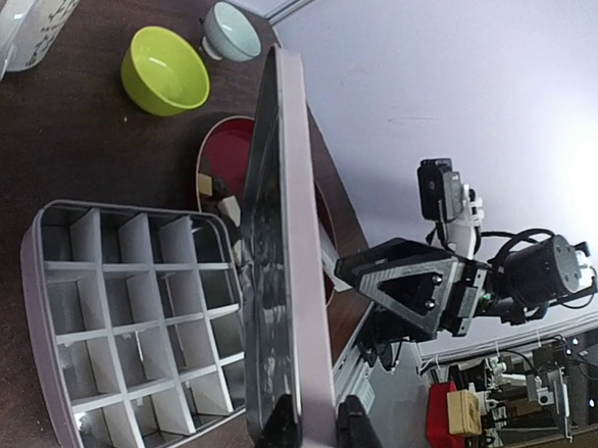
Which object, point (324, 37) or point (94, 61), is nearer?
point (94, 61)

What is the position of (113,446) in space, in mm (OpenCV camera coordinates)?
(-148, 173, 204)

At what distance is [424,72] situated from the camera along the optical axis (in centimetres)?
69.4

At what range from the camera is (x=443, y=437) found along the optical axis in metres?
0.707

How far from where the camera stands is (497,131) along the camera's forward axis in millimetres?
654

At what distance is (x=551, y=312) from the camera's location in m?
0.649

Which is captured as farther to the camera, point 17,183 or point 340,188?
point 340,188

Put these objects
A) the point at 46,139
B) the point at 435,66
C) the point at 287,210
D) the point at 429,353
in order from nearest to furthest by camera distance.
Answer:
1. the point at 287,210
2. the point at 46,139
3. the point at 435,66
4. the point at 429,353

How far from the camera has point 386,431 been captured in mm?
566

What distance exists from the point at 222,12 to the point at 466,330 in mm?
551

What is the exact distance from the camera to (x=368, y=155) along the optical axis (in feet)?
2.621

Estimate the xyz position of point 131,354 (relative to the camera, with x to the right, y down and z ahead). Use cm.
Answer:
(-14.2, 10.8, 25.1)

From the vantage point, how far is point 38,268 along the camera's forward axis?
17.1cm

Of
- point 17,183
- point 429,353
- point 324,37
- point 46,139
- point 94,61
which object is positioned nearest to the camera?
point 17,183

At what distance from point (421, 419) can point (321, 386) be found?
86.5 cm

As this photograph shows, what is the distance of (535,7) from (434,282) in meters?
0.741

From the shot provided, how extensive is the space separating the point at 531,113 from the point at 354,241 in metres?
0.496

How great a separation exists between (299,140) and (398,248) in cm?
21.7

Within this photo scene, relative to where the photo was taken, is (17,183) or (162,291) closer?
(17,183)

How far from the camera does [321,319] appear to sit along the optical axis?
3.22 inches

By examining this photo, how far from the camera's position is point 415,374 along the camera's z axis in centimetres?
79.5

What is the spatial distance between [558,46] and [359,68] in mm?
479

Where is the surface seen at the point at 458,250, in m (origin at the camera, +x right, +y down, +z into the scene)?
(0.138, 0.023, 0.275)
